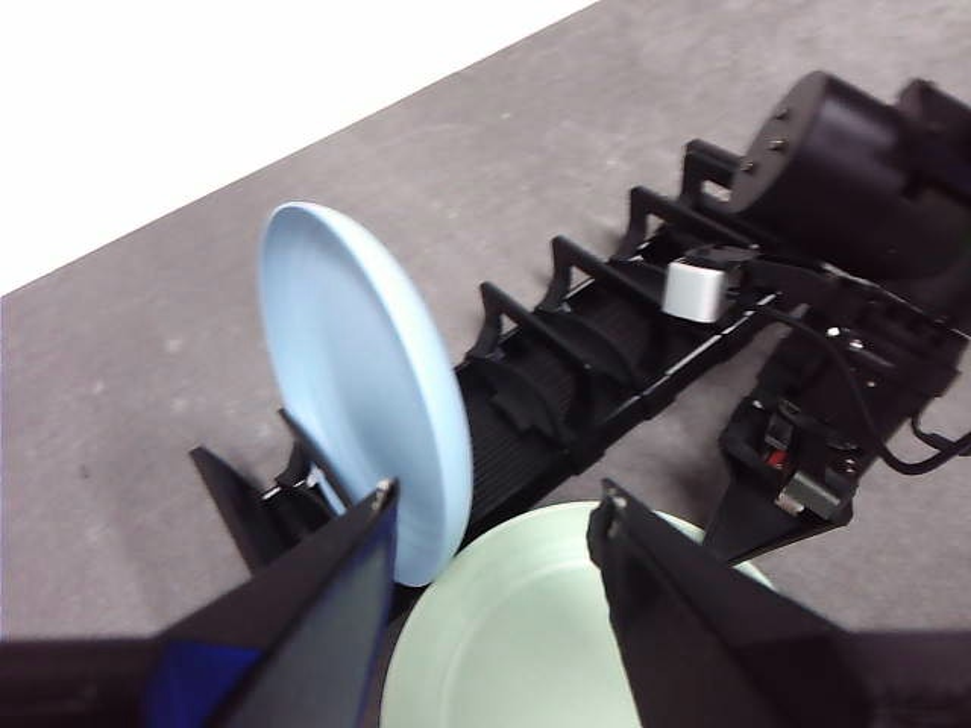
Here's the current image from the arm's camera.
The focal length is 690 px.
[request] Say whether I should move up or down, in my camera's view, to point at the green plate near [516, 637].
[reply] Down, in the image.
[request] Is the blue plate near [355, 381] on the gripper's right or left side?
[reply] The answer is left.
[request] How far does the green plate near [516, 637] sit to either side of the jaws?
[reply] 0.009 m to the right.
[request] how far is the green plate near [516, 637] in front of gripper along the direction its pointing
[reply] I'd say 0.189 m.
[request] Quick check: fingertips to the blue plate near [355, 381], along the approach axis, how far?
[reply] Around 0.264 m forward.
